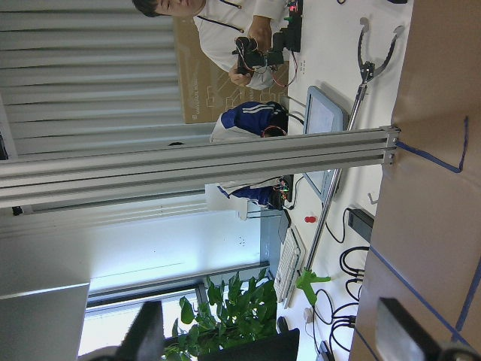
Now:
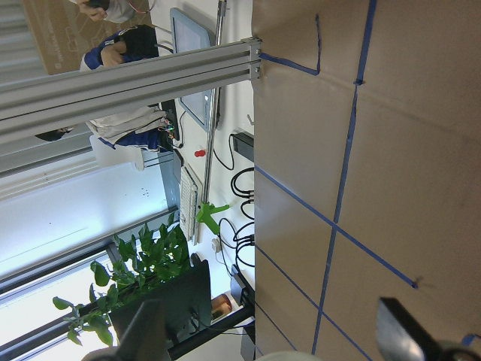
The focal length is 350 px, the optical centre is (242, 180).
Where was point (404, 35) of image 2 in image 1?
out of view
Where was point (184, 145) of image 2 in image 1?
[295, 208]
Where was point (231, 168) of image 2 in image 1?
[341, 241]
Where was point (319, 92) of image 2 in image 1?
[458, 189]
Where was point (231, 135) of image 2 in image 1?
[347, 209]
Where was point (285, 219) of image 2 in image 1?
hidden
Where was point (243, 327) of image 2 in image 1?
out of view
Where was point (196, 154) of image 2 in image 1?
[306, 219]
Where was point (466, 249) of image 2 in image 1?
out of view
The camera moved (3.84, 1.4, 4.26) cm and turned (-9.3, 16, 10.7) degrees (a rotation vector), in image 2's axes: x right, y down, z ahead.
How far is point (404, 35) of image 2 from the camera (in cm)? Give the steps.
Match in image 1: out of view, so can't triangulate
Estimated depth ≈ 38.7 cm
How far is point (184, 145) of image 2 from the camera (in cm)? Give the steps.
Match in image 1: (295, 208)
Lens distortion: small
Without the rotation = (295, 208) rotated by (9.3, -16, -10.7) degrees = (196, 150)
Disparity in x = 196 − 184 = 12 px
Pixels from centre = 196 − 242 = -46 px
Depth = (focal length × move right − pixels from centre × move ahead) / disparity = (350 × 3.84 − (-46) × 4.26) / 12 = (1344 − (-195.96)) / 12 = 1539.96 / 12 = 128.3 cm
